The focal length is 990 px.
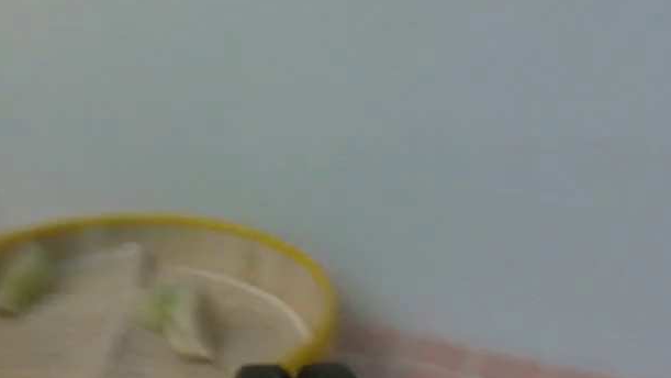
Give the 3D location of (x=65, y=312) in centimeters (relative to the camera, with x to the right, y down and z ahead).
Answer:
(-17.8, 8.2, 64.5)

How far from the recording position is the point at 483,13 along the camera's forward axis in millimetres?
637

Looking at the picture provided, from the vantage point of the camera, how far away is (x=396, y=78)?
66.9 cm

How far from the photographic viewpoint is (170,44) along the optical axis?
2.326ft

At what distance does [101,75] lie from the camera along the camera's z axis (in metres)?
0.73

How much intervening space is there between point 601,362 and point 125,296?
32.3cm

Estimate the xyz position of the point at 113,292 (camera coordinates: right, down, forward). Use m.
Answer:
(-0.150, 0.071, 0.667)

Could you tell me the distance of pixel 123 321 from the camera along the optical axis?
634 millimetres

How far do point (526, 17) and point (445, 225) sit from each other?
0.503 ft

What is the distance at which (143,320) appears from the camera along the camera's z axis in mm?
634

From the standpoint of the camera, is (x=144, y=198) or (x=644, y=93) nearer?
(x=644, y=93)

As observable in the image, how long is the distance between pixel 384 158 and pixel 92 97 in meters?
0.23

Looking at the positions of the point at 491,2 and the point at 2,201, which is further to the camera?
the point at 2,201

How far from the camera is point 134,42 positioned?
71.7cm

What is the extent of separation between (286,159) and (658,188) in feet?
0.81

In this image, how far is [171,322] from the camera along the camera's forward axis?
628 millimetres

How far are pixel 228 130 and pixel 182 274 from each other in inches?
4.31

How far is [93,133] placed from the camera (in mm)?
755

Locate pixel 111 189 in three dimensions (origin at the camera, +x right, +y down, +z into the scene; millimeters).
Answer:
(-175, 1, 767)

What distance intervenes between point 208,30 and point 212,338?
220 mm
